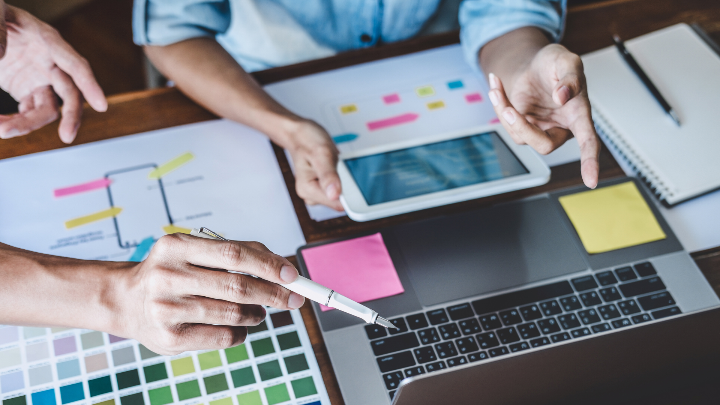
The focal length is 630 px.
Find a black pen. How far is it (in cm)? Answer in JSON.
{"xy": [644, 78], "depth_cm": 68.0}
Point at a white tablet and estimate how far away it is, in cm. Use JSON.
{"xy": [435, 171], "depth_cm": 58.7}
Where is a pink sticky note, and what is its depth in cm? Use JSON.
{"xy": [354, 269], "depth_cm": 56.1}
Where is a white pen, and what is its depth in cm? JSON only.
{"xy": [318, 291], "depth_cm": 45.7}
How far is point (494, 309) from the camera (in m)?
0.543
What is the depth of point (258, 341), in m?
0.517
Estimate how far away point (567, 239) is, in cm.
58.5
